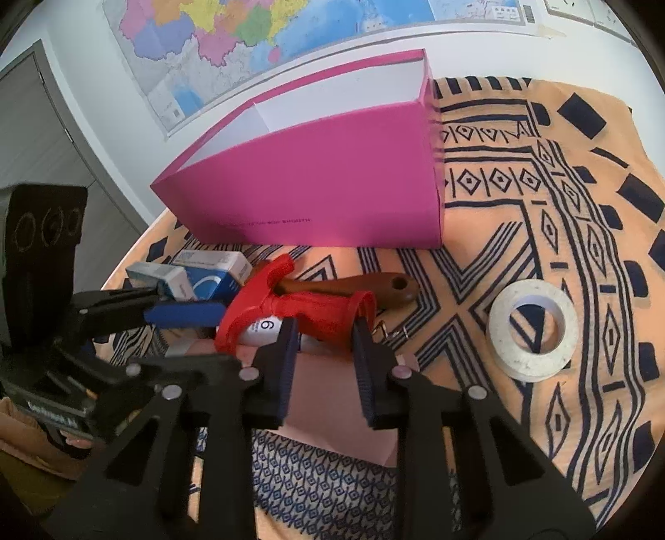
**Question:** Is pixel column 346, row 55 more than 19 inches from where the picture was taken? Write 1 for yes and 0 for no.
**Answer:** 0

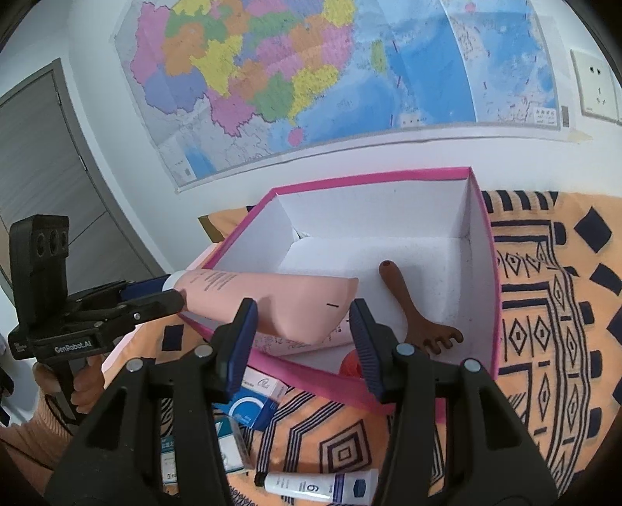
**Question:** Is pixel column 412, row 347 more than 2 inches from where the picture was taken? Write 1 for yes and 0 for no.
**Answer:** 1

